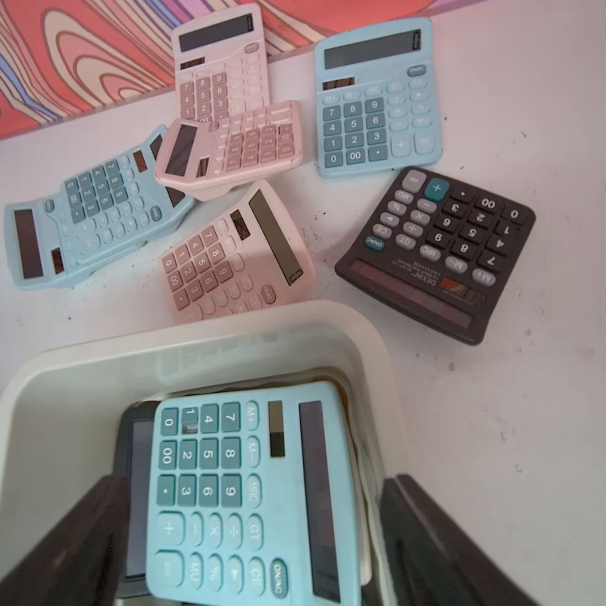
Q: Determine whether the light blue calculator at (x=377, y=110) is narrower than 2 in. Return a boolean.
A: False
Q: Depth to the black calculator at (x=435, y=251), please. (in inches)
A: 11 in.
